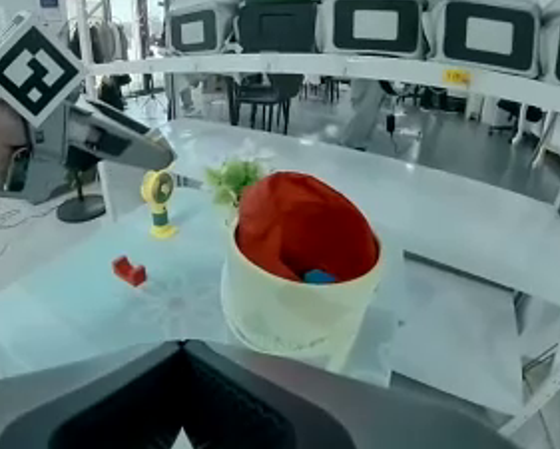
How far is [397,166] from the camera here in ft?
3.99

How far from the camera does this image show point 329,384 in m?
0.09

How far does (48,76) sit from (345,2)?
84.8 cm

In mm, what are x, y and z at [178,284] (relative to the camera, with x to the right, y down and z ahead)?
(-180, 112, 521)

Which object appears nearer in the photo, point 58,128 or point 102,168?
point 58,128

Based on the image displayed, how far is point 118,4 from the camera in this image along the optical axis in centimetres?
368.7

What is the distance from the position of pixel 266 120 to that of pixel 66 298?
9.282 feet

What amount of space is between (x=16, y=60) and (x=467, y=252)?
36.06 inches

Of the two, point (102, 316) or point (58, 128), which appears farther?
point (102, 316)

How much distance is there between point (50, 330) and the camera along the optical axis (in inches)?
14.56

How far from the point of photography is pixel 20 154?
199 millimetres

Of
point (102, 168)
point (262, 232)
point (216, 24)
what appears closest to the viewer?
point (262, 232)

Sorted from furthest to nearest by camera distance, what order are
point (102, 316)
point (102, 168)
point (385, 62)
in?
point (102, 168)
point (385, 62)
point (102, 316)

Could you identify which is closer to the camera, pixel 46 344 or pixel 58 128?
pixel 58 128

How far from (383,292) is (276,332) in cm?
31.4

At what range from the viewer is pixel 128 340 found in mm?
397

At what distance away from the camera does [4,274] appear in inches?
48.69

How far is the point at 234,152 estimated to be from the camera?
4.000 ft

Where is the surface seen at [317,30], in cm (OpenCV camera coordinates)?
(14.0, -56.7, 81.7)

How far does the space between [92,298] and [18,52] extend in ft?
1.40

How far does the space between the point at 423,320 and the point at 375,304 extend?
0.75m

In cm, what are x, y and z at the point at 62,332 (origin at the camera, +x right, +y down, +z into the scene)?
(-32.3, 17.9, 37.4)

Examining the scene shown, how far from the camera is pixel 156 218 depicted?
0.63 metres
